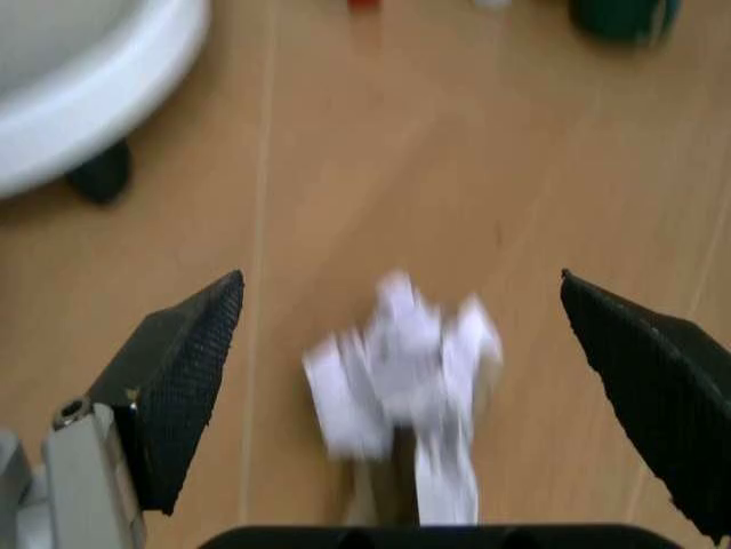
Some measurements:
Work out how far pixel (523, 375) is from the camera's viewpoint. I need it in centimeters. 29.3
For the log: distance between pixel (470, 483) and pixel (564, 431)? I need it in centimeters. 9.4
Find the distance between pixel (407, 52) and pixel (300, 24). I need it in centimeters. 16.3
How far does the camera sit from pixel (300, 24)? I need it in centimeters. 53.0
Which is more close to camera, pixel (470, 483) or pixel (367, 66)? pixel (470, 483)
